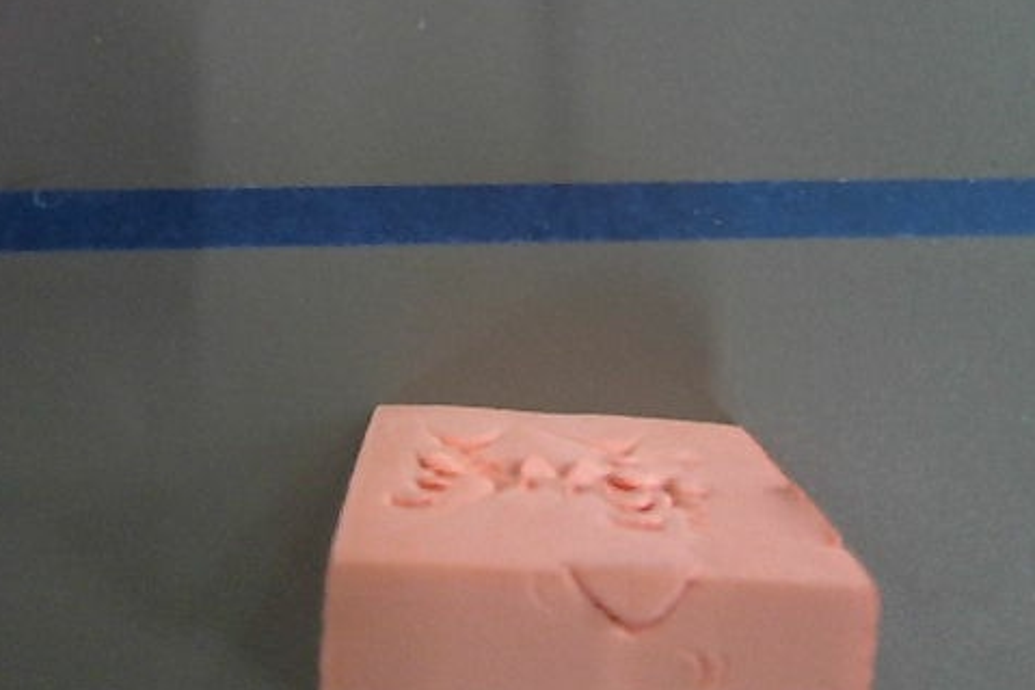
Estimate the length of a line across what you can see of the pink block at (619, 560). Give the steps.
Real size ≈ 6.1 cm
Endpoints: (331, 560), (854, 560)
Apparent size = 854 − 331 = 523 px
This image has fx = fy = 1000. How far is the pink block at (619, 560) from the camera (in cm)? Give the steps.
Distance = focal length × real size / apparent size = 1000 × 6.1 / 523 = 11.7 cm
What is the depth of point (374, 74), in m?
0.162
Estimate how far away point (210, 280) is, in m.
0.163
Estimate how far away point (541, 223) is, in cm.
16.7
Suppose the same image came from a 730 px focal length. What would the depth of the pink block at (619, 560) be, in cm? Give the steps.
Distance = focal length × real size / apparent size = 730 × 6.1 / 523 = 8.5 cm
